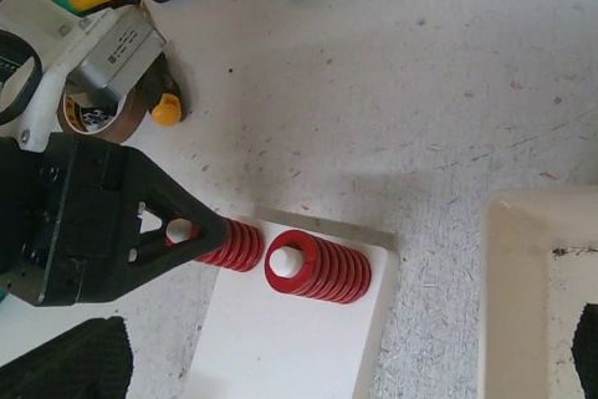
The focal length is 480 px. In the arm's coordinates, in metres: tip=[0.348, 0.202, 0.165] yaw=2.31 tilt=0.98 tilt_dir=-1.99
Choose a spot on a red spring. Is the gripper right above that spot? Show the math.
Red spring: at (335, 274)
Where the gripper would land: (473, 350)
Gap right in the image ≈ -0.071 m
Gap up in the image ≈ 0.036 m
Image right, in the arm's axes = (cos(yaw), sin(yaw)) = (cos(2.31), sin(2.31)) = (-0.674, 0.739)
Image up, in the arm's axes = (-sin(yaw), cos(yaw)) = (-0.739, -0.674)
Move = gap right × image right + gap up × image up = -0.071 × (-0.674, 0.739) + 0.036 × (-0.739, -0.674) = (0.021, -0.077) m
Target = tip + move = (0.348, 0.202) + (0.021, -0.077) = (0.369, 0.125) m
Distance to move = √(0.021² + (-0.077)²) = 0.080 m
Lined up (within 0.02 m)? 0.080 ≥ 0.02, so no
